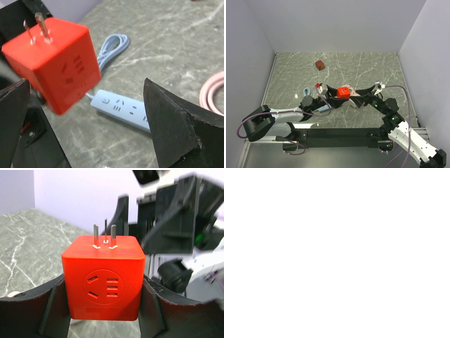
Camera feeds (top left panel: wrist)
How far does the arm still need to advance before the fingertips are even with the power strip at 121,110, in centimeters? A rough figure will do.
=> 9cm
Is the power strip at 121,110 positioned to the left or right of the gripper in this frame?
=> right
